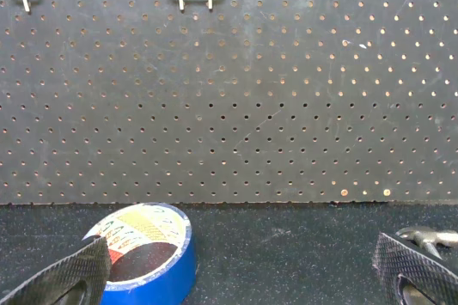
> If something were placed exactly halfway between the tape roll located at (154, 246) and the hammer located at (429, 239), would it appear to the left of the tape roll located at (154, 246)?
No
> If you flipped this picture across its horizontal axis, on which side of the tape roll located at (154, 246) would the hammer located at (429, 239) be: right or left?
Right
